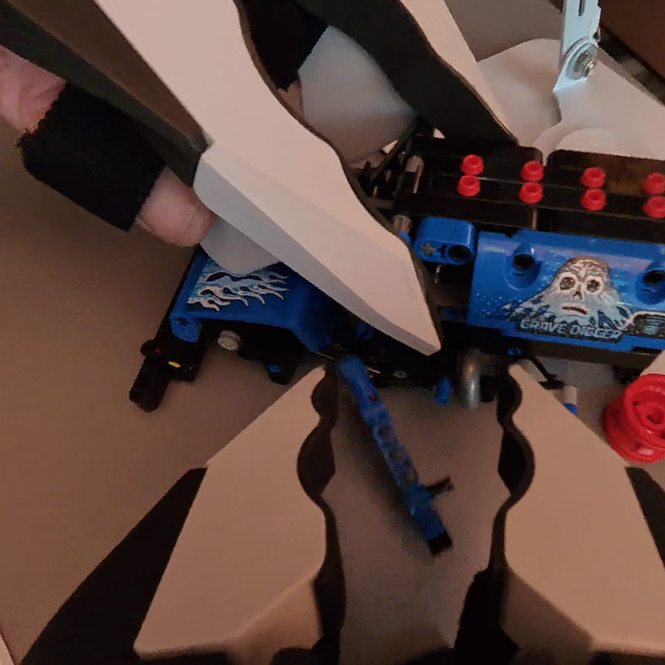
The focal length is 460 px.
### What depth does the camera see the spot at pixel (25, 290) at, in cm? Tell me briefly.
Maybe 22.4 cm.

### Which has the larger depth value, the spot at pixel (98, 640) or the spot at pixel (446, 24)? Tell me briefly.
The spot at pixel (446, 24) is more distant.

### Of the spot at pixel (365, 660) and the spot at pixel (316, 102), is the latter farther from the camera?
yes

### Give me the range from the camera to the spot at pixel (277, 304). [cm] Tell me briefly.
Somewhere near 14.6 cm.

